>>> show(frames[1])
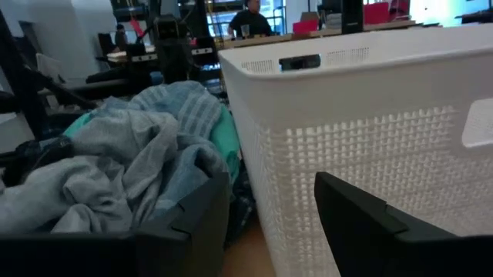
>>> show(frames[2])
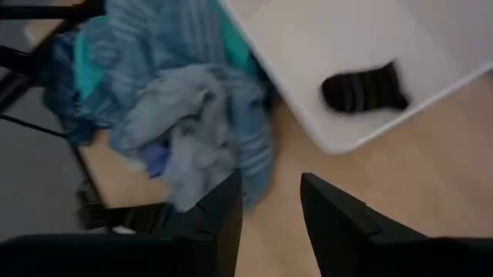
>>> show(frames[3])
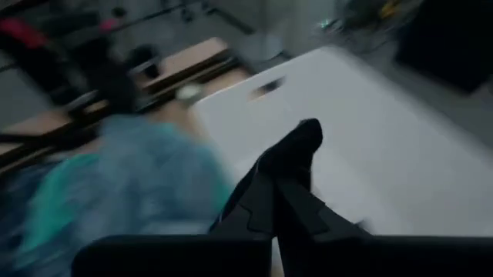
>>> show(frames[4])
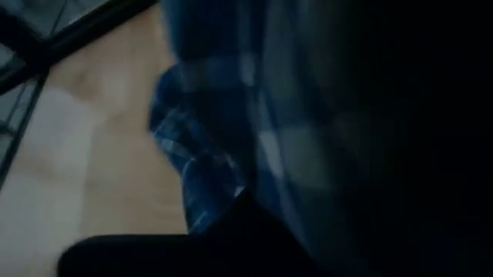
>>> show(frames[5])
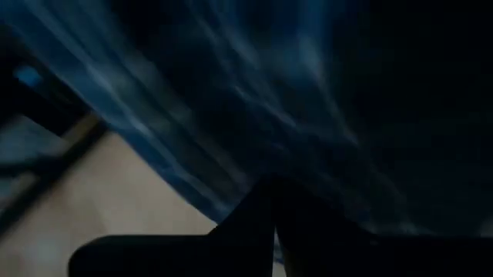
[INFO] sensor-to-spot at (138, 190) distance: 33.9 centimetres
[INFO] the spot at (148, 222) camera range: 29.3 centimetres
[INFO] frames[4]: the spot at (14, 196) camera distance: 25.1 centimetres
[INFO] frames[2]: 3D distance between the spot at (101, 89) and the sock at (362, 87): 45.8 centimetres
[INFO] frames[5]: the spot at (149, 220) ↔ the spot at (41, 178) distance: 36.0 centimetres
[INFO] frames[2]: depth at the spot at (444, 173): 38.7 centimetres
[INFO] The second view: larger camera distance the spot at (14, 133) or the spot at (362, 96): The spot at (14, 133)
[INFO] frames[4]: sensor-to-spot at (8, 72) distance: 43.4 centimetres
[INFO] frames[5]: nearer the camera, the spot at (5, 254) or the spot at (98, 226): The spot at (98, 226)
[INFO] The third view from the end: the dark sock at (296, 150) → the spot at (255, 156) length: 46.9 centimetres
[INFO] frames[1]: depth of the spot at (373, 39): 44.4 centimetres
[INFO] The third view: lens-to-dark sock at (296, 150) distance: 10.5 centimetres
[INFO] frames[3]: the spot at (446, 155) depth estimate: 36.9 centimetres
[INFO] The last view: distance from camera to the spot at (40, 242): 37.2 centimetres
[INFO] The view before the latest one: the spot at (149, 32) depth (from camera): 35.1 centimetres
